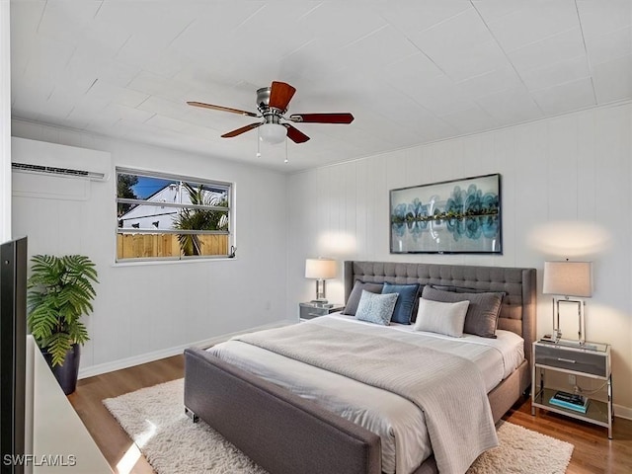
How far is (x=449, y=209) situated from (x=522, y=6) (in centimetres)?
241

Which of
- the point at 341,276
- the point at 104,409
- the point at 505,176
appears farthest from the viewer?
the point at 341,276

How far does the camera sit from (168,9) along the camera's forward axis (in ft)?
6.00

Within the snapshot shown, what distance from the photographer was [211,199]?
507 centimetres

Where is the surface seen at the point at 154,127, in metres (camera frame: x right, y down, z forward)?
(-1.66, -1.12, 3.64)

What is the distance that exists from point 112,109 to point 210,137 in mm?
1036

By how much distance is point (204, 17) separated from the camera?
74.4 inches

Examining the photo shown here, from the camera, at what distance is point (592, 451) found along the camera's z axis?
247 centimetres

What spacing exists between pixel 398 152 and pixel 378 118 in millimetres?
1223

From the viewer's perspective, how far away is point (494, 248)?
3.69 meters

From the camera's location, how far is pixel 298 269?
5.74 metres

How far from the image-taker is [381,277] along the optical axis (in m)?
4.48

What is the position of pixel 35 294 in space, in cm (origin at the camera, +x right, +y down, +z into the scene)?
(-257, 53, 323)

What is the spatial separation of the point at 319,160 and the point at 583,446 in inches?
159

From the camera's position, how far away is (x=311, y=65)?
7.77 feet

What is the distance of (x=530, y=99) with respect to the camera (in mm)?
2939

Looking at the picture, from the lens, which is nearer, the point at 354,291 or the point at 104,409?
the point at 104,409

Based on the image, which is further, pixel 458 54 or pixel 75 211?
pixel 75 211

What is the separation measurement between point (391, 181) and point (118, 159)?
3280 mm

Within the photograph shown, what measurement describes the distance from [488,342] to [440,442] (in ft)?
4.57

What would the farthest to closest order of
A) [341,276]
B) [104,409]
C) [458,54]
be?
[341,276], [104,409], [458,54]

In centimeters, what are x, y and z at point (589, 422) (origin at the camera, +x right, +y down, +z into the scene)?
(216, 147, 280)
